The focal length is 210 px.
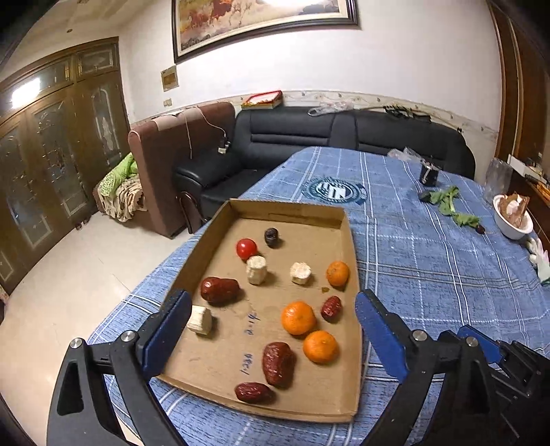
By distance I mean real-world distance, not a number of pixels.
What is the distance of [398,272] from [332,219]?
0.142m

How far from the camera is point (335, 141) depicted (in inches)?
50.96

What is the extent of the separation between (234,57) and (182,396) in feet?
7.210

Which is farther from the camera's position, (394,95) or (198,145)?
(198,145)

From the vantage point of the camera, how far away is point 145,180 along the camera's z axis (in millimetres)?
1290

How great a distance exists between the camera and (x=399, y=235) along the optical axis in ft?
1.074

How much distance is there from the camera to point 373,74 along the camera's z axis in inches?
43.48

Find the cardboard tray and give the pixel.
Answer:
(347,408)

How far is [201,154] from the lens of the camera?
4.984 feet

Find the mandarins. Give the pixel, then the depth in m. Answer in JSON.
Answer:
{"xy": [298, 317], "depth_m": 0.198}

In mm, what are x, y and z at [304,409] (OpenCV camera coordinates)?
(29, 167, 144)

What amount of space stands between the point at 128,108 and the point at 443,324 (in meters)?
3.930

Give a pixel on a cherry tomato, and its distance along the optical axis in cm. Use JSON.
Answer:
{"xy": [246, 248], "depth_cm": 28.8}

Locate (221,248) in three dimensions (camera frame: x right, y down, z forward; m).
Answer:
(-0.083, 0.027, 0.326)

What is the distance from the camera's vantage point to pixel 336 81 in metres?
1.266

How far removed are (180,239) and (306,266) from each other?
1577 millimetres

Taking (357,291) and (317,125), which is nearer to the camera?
(357,291)

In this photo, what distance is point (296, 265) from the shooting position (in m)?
0.271

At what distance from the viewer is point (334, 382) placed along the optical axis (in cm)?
16.4

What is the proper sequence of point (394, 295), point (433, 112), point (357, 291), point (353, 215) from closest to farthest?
point (357, 291) → point (394, 295) → point (353, 215) → point (433, 112)
